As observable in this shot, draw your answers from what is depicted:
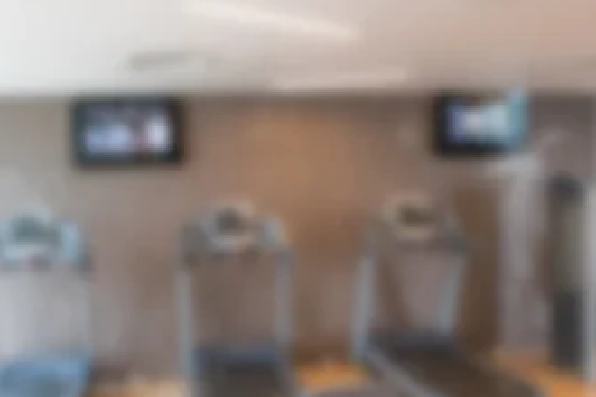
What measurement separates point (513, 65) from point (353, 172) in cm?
195

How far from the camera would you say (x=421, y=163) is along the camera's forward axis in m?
6.74

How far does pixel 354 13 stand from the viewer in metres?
3.36

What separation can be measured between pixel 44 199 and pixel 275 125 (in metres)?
2.05

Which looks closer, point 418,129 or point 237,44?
point 237,44

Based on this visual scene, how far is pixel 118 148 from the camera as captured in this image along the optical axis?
626 cm

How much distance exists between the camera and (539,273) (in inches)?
265

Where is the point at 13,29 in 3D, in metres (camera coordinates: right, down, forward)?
(-1.35, -0.80, 3.60)

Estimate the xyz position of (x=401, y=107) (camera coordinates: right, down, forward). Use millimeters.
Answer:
(956, -835, 6720)

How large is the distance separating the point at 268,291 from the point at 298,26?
131 inches

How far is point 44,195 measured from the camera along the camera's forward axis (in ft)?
20.5

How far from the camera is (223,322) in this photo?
21.1 feet

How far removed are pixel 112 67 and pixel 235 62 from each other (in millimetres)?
833

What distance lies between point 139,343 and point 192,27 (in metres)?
3.55

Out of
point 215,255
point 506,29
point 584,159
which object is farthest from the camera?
point 584,159

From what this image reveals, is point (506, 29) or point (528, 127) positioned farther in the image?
point (528, 127)

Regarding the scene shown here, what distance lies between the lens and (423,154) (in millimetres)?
6747

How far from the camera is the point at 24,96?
6.20 m

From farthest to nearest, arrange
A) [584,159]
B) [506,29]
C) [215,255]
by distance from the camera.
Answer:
[584,159]
[215,255]
[506,29]

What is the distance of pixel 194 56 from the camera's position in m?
4.45

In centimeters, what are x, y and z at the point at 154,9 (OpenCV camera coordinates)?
(-62, -81, 324)

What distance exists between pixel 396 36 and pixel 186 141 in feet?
9.57
